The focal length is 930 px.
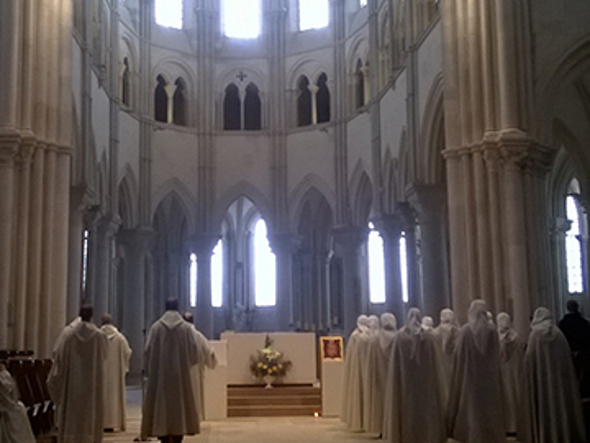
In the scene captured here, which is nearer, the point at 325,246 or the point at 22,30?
the point at 22,30

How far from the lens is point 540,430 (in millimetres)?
12264

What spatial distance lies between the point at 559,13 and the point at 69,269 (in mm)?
13261

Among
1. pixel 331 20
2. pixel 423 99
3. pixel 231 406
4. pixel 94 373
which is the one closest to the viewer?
pixel 94 373

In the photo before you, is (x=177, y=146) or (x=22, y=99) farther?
(x=177, y=146)

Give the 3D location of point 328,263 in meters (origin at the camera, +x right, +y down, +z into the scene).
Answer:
(1.34, 1.67, 37.04)

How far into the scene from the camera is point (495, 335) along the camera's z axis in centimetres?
1271

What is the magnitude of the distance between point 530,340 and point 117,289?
81.5 feet

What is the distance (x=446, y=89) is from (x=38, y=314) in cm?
993

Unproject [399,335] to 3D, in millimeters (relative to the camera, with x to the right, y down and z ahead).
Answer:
(1472, 1611, 13126)

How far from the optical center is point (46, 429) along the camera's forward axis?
14595 millimetres

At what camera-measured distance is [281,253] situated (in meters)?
34.6

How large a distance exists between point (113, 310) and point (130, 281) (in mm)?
1194

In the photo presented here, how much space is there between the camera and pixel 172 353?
12391 millimetres

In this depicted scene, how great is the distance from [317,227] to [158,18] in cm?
1012

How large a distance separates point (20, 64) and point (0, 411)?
9.51m

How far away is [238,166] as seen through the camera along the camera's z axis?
3456 cm

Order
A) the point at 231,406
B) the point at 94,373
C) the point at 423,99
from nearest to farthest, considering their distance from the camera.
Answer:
1. the point at 94,373
2. the point at 231,406
3. the point at 423,99

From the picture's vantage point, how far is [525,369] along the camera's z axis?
12676 mm

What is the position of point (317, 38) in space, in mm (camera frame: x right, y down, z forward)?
(823, -6812, 34524)

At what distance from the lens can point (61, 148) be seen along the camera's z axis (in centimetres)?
1951

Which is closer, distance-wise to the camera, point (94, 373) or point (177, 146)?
point (94, 373)

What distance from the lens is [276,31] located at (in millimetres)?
34868
